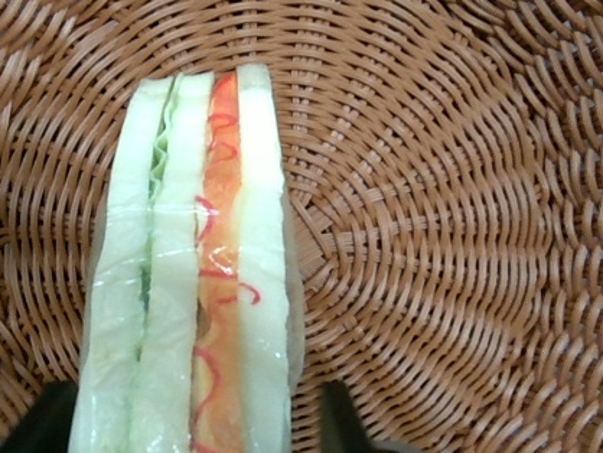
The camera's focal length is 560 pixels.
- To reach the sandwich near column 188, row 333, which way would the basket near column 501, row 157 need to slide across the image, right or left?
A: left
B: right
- A
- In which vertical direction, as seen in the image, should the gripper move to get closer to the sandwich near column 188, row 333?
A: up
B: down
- A
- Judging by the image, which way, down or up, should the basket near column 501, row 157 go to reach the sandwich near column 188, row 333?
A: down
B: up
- A
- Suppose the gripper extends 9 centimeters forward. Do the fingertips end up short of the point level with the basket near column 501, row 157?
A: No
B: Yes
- A
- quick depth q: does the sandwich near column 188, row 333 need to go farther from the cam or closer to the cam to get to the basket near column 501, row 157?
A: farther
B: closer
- A
